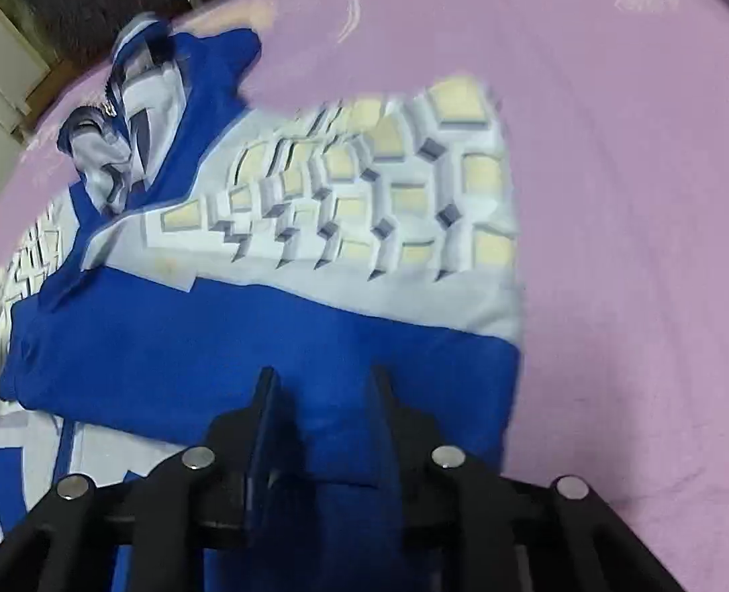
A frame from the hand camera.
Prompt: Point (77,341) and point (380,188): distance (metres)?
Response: 0.165 m.

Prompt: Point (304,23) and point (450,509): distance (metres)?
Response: 0.375 m.

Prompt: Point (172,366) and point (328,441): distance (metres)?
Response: 0.076 m.

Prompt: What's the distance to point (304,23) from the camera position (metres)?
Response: 0.307 m.

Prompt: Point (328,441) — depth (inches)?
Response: 4.7 in.

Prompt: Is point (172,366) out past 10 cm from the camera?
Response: Yes.

